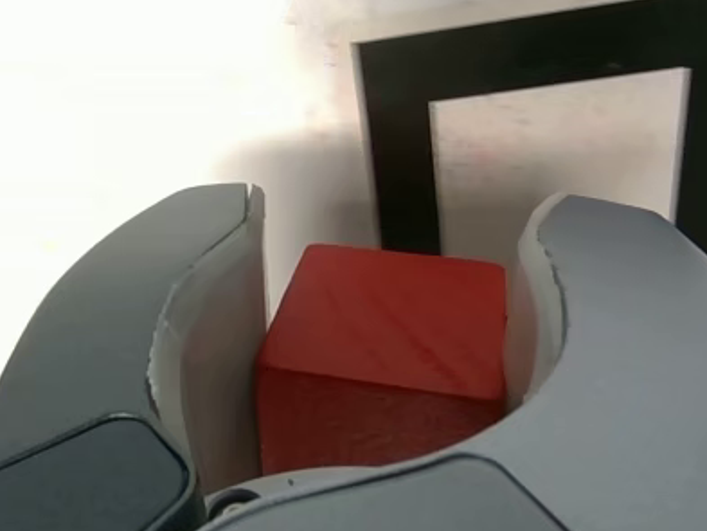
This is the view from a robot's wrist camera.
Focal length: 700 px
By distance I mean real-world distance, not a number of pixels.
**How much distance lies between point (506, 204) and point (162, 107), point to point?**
9.9 centimetres

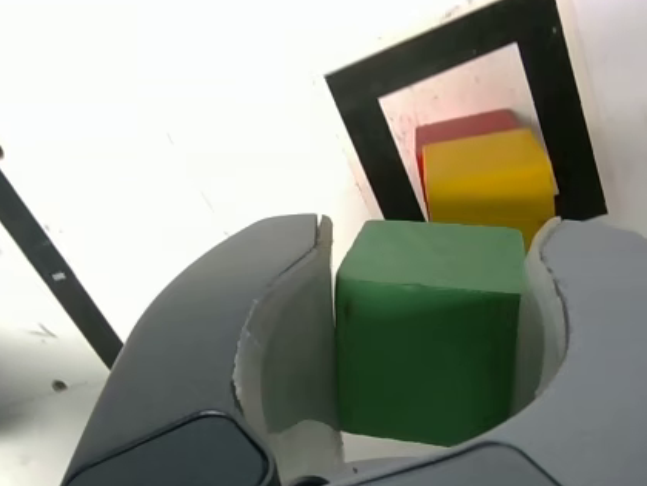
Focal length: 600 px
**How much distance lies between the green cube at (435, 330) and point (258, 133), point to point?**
18.6 centimetres

